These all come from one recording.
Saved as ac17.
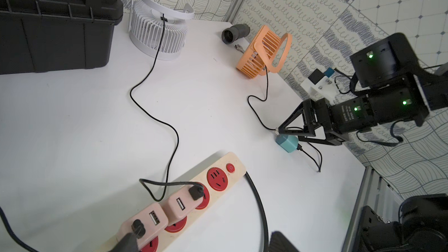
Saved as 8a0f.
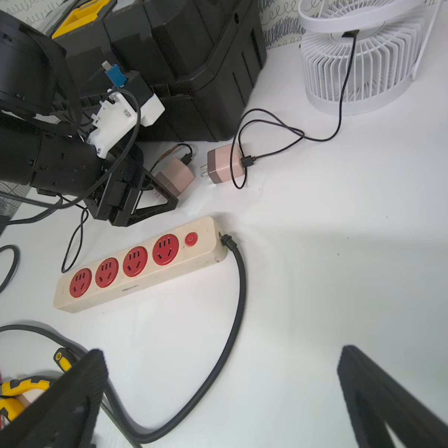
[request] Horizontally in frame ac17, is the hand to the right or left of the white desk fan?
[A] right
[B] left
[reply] A
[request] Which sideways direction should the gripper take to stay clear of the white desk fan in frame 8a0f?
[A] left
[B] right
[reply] A
